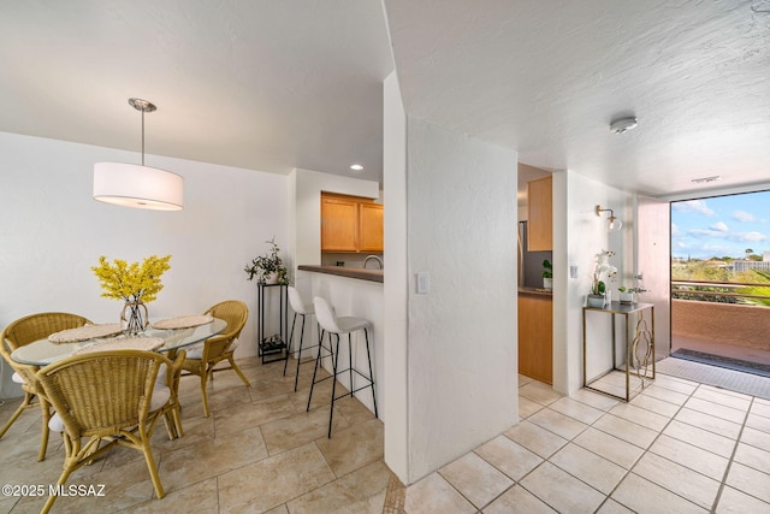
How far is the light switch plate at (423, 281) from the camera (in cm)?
161.4
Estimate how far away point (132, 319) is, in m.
2.117
